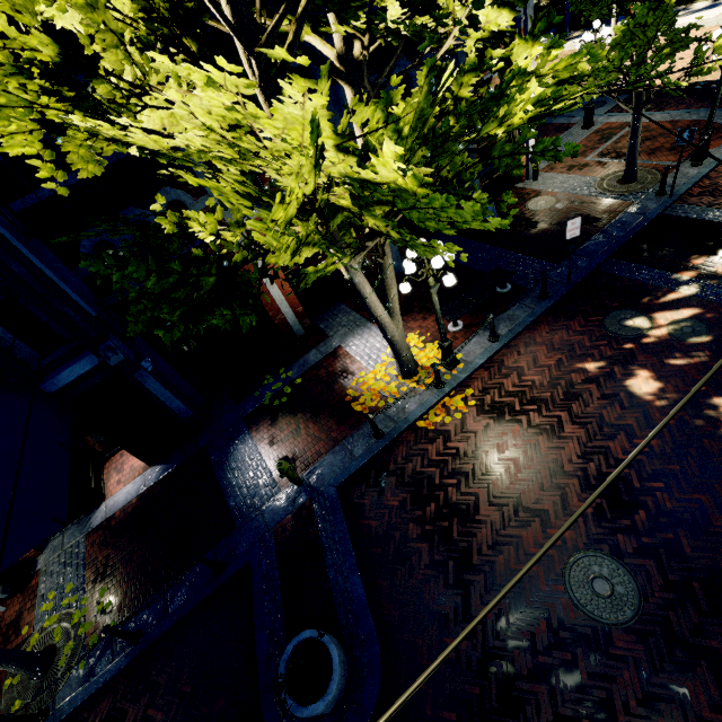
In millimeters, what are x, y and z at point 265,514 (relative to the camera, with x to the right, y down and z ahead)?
(-2199, 3552, 8328)

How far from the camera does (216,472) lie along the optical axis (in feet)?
31.9

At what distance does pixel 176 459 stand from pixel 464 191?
1018cm

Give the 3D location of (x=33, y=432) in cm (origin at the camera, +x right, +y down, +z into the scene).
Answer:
(-636, 139, 701)

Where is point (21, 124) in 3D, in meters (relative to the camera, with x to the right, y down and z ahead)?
(-3.87, -2.70, 4.12)

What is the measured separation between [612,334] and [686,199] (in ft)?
20.5

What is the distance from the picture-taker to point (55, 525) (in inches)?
235

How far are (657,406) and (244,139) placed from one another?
8538 mm

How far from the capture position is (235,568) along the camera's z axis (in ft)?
25.3

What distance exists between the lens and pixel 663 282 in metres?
9.20

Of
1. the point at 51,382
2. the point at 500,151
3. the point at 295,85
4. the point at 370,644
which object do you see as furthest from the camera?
the point at 51,382

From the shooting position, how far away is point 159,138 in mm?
3863

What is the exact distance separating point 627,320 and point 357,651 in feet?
30.2

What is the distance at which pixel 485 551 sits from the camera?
21.4ft

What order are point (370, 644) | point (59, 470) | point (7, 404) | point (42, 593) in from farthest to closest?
point (42, 593) > point (7, 404) > point (59, 470) > point (370, 644)

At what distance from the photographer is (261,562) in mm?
7605

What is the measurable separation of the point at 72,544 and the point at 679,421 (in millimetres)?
14581

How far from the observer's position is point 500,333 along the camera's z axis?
969 cm

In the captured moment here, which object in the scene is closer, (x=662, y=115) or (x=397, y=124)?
(x=397, y=124)

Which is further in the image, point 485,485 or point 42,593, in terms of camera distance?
point 42,593

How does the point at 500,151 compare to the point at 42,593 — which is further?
the point at 42,593

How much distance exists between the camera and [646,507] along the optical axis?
20.2ft

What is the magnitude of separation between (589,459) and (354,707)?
19.2 feet
